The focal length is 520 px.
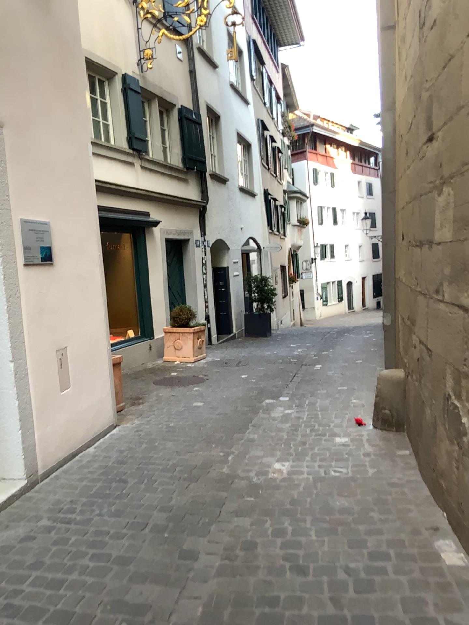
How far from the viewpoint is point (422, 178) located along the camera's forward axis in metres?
2.99

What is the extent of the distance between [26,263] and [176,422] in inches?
79.3

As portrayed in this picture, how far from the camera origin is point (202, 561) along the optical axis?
240 cm

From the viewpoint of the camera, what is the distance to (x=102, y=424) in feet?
14.5

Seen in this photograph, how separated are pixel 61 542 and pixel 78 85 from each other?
3.32 meters

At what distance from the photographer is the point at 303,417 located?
466 centimetres

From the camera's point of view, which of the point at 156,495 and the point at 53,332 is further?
the point at 53,332

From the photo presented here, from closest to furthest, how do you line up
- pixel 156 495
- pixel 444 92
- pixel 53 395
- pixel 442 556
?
pixel 442 556 < pixel 444 92 < pixel 156 495 < pixel 53 395

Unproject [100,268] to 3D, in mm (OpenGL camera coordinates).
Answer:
(-1141, 318, -4430)

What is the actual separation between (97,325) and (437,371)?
2.75 metres

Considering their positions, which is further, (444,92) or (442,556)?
(444,92)

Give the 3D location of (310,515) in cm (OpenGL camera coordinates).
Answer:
(41, -113, -278)

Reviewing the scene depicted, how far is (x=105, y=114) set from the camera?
4.78 m

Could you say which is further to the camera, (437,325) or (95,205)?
(95,205)

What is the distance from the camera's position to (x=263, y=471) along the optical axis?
3.46 metres

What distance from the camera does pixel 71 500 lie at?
306 centimetres

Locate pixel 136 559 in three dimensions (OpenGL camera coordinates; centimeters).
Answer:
(-46, -119, -244)

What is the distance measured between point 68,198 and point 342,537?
2.97 m

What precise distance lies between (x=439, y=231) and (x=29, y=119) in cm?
270

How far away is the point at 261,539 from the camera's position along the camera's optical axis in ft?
8.43

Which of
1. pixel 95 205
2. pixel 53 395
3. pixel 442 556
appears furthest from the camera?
pixel 95 205

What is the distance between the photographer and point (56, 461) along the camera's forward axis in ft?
11.9

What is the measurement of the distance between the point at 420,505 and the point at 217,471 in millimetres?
1324
